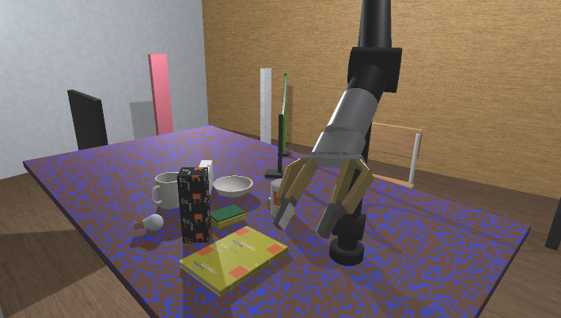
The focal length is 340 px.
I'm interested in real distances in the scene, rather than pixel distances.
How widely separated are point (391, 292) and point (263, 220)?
43.0 centimetres

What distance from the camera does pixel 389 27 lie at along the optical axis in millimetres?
574

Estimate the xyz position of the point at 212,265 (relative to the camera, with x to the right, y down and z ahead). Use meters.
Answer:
(-0.163, 0.254, 0.817)

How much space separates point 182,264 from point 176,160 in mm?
797

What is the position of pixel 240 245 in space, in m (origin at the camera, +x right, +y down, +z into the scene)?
(-0.106, 0.227, 0.898)

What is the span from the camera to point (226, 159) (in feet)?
5.18

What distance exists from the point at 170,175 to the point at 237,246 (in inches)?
16.38

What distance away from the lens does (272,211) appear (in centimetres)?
106.6

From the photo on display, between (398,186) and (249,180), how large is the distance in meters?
0.57

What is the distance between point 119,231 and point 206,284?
1.218 ft

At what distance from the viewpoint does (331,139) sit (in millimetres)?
448

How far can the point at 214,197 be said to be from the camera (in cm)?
119.7

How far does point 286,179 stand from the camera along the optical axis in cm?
45.0

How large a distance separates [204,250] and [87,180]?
0.72 metres

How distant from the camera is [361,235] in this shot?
2.693ft

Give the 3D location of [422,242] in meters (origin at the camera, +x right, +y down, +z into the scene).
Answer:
(0.395, 0.232, 0.961)

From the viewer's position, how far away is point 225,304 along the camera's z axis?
28.30 inches

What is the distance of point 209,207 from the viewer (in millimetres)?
950
